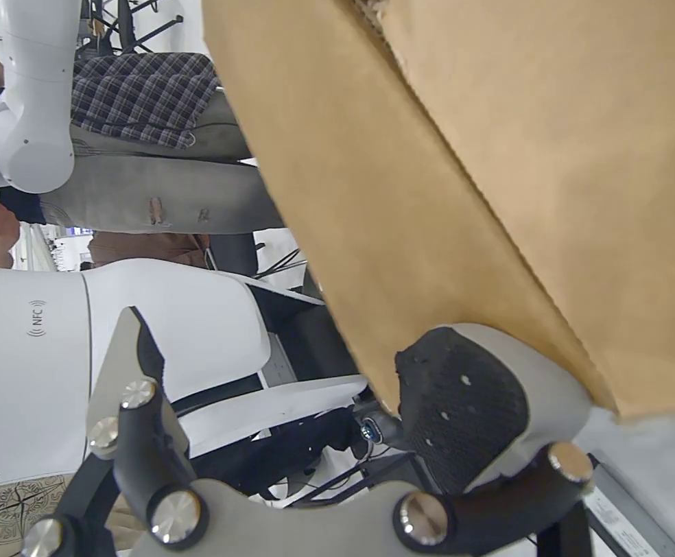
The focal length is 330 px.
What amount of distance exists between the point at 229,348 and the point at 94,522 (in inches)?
12.20

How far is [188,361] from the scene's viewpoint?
1.067 ft

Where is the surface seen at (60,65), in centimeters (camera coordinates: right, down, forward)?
(-37.5, -29.1, 40.5)

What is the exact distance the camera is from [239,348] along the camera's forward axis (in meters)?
0.368

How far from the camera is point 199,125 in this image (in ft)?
2.499

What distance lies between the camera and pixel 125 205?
0.717 meters

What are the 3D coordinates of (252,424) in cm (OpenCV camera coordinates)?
(-11.0, 18.8, 40.3)

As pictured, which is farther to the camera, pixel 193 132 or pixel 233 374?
pixel 193 132

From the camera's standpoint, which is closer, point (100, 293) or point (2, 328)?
point (2, 328)

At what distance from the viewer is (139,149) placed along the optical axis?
2.390 feet

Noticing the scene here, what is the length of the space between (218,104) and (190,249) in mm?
685

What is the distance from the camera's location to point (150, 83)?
70.2 cm

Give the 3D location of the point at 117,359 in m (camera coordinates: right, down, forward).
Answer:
(-0.065, 0.024, 0.090)

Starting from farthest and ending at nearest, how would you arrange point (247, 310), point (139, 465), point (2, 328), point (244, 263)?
point (244, 263) > point (247, 310) > point (2, 328) > point (139, 465)

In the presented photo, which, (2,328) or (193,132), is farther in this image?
(193,132)

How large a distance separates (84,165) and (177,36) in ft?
8.614

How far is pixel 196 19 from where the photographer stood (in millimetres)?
2229

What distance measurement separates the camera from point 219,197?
2.615 ft

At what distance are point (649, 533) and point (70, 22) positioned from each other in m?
1.090

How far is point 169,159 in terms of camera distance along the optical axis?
0.762 metres

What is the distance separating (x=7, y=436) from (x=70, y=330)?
0.314ft

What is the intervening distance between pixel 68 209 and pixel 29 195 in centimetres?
8.0

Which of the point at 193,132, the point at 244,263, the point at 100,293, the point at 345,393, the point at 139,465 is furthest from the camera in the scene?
the point at 244,263
